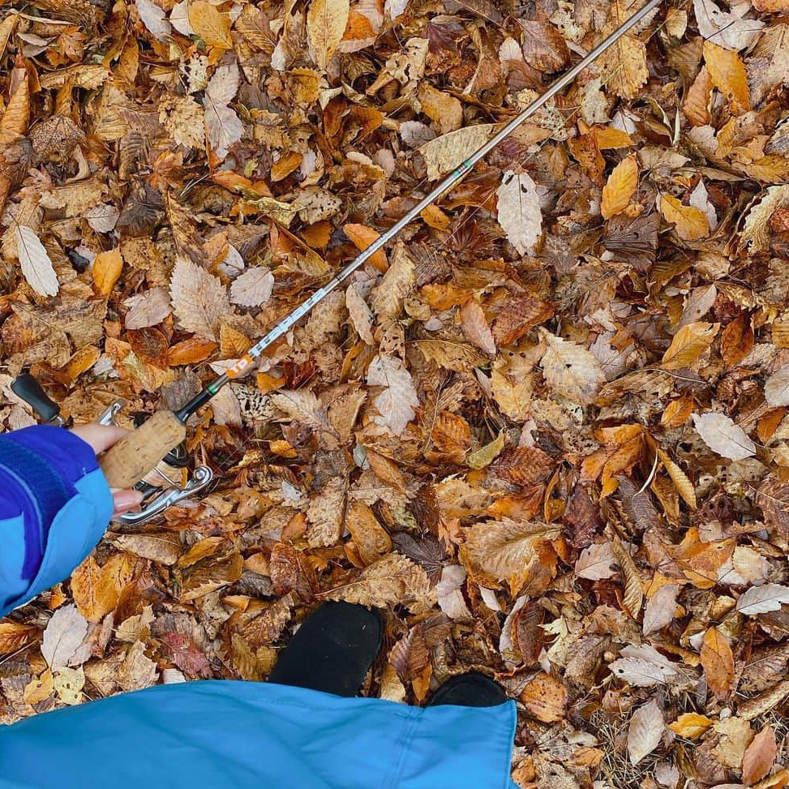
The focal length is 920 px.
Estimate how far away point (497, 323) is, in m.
0.805
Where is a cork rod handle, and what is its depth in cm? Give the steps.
Pixel: (142, 449)
Edges: (107, 480), (177, 419)
Size in the image = √((177 − 107)² + (480 − 419)²) = 93 px
Physical size ≈ 6.7 cm
Depth = focal length × physical size / size in the image = 920 × 6.7 / 93 = 66.3 cm
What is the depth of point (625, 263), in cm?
80.5
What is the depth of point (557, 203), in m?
0.812
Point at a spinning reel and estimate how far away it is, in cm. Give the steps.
Pixel: (152, 482)
Edges: (13, 381), (188, 496)
Size in the image = √((188 − 13)² + (496 − 381)²) = 209 px
Physical size ≈ 16.4 cm
Depth = focal length × physical size / size in the image = 920 × 16.4 / 209 = 72.2 cm
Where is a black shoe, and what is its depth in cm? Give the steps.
Pixel: (332, 649)
Edges: (274, 683), (382, 615)
Size in the image = √((382 − 274)² + (683 − 615)²) = 128 px
Physical size ≈ 11.4 cm
Depth = focal length × physical size / size in the image = 920 × 11.4 / 128 = 81.9 cm
